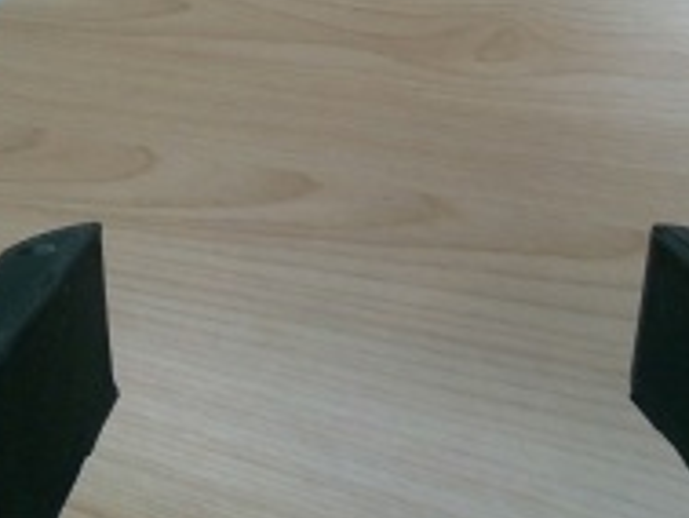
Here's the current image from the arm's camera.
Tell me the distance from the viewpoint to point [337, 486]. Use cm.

It's about 17 centimeters away.

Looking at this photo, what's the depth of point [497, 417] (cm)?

That's 17 centimeters.

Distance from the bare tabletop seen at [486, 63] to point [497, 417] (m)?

Around 0.10 meters.

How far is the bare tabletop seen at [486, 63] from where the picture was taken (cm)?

Depth: 23 centimeters.

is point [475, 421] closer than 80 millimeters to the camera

No

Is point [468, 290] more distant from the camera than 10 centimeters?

Yes

